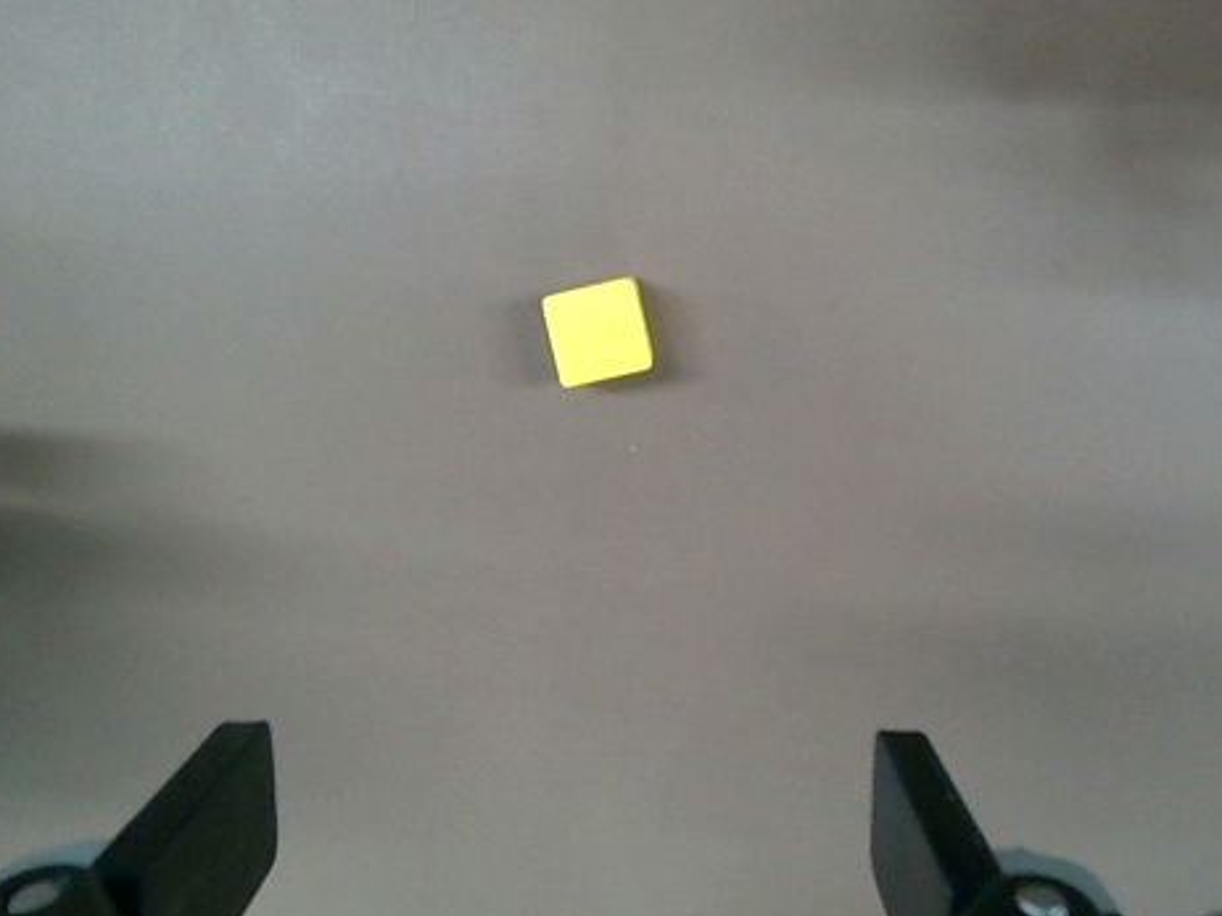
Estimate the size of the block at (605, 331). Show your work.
Physical span: about 5.5 cm
Opposite edges: (547, 345), (650, 322)
Span in the image = sqrt((650 - 547)^2 + (345 - 322)^2) = 106 px
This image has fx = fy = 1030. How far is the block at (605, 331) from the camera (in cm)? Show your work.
Distance from the camera = focal length * physical span / span in the image = 1030 * 5.5 / 106 = 53.4 cm
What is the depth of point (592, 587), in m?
0.608
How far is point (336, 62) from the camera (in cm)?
57.3
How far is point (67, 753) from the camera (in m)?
0.639
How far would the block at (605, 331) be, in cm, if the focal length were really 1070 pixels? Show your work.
Distance from the camera = focal length * physical span / span in the image = 1070 * 5.5 / 106 = 55.5 cm
